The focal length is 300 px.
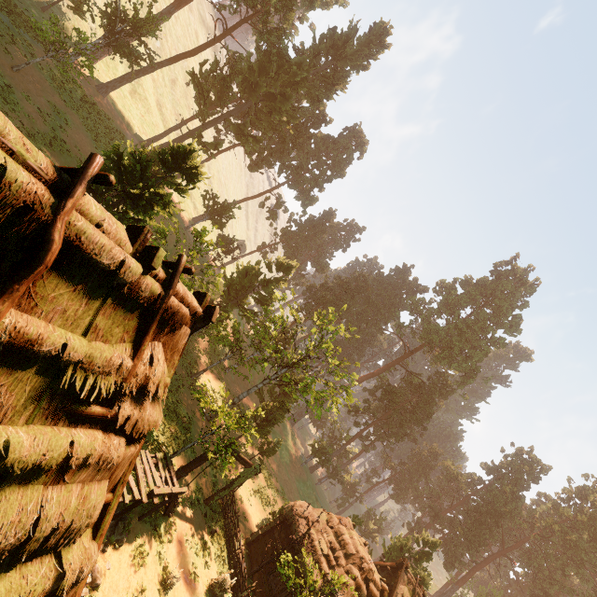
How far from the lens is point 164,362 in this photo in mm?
5262

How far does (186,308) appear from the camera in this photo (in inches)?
214

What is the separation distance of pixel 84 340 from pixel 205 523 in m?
17.7

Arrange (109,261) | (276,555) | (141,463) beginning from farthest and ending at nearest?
1. (276,555)
2. (141,463)
3. (109,261)

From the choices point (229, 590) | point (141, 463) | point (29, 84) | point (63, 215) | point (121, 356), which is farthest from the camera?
point (29, 84)

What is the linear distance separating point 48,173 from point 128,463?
4399mm

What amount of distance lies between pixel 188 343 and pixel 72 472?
2806 cm

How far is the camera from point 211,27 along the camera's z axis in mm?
76438

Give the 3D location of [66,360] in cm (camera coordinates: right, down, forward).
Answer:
(-271, 73, 349)

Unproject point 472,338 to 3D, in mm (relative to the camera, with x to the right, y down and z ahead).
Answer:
(29450, 6711, 50531)

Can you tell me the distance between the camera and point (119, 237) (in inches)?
151

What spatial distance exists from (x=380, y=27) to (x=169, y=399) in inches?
1768

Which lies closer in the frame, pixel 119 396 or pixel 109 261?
pixel 109 261

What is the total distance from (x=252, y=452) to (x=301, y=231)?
35.1 m

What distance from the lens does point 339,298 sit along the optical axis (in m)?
55.8

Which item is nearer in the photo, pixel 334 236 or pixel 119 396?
pixel 119 396

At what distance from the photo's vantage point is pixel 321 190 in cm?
4716

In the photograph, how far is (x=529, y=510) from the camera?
53281 mm

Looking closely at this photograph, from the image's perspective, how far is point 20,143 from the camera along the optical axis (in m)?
2.74

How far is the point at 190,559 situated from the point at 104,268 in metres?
16.4

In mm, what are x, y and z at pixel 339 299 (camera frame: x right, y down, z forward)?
(7579, 261, 55750)

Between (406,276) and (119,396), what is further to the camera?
(406,276)

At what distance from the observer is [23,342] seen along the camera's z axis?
2990mm
